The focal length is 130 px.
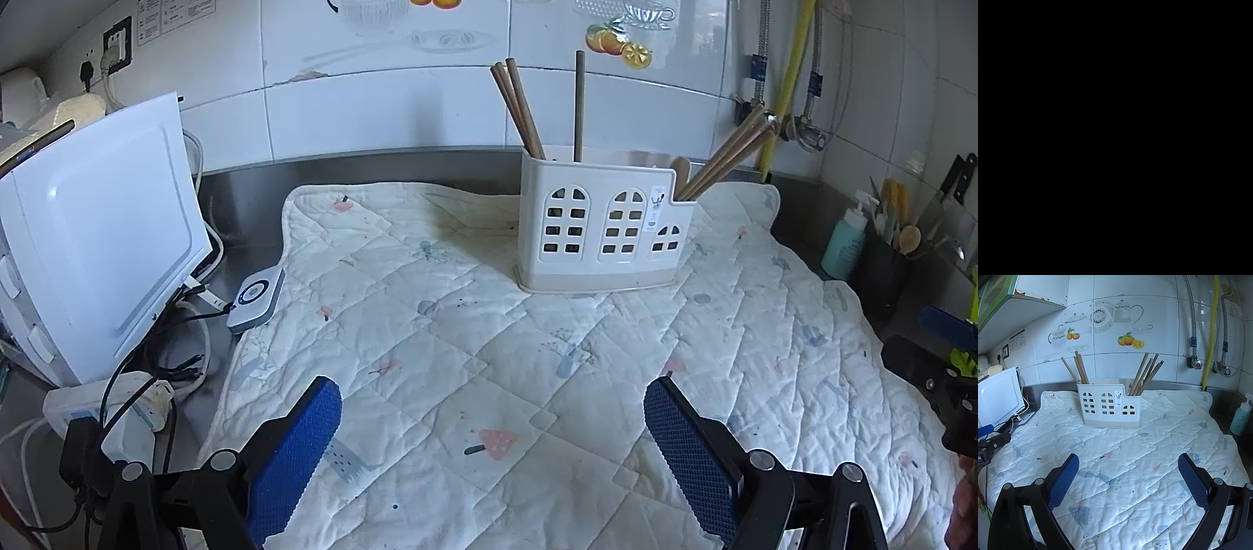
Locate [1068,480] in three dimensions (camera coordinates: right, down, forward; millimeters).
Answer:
(-37, 51, 85)

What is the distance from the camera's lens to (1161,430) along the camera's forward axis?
0.388 metres

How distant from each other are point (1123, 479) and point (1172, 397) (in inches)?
14.37

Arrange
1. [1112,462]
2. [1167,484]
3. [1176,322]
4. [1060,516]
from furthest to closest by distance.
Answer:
[1176,322] → [1112,462] → [1167,484] → [1060,516]

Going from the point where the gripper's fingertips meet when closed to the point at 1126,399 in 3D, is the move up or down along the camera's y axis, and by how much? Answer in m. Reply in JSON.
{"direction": "up", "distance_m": 0.081}

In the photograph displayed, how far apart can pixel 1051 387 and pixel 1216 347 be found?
758 mm

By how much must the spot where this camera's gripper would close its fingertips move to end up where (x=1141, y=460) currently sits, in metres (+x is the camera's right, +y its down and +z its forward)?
(0.048, 0.071, 0.164)

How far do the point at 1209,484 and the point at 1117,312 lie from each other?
55.3cm

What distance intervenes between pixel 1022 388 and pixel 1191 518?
33.89 inches

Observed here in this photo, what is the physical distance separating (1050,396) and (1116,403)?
388 millimetres

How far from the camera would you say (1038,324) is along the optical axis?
18.08 inches

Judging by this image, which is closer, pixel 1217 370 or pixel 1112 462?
pixel 1112 462

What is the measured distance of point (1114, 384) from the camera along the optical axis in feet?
1.159

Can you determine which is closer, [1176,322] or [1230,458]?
[1230,458]

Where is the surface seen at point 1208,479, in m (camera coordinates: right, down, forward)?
(0.057, 0.041, 0.057)

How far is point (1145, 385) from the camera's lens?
0.333 meters

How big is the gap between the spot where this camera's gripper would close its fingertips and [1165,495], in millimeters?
158

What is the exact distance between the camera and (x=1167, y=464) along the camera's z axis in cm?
26.9

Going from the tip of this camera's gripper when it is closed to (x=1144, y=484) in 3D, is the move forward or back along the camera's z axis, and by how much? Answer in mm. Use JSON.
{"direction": "forward", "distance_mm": 104}

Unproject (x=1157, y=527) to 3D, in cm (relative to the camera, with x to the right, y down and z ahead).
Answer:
(6.4, 19.0, 14.3)

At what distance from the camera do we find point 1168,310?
350 mm

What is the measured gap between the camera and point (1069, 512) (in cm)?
18.0

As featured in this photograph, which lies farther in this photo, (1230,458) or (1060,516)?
(1230,458)

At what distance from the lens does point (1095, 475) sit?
259 mm

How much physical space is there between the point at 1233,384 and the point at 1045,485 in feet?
2.281

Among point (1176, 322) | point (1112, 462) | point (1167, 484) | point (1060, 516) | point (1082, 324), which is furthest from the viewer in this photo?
point (1082, 324)

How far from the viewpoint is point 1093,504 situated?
197 mm
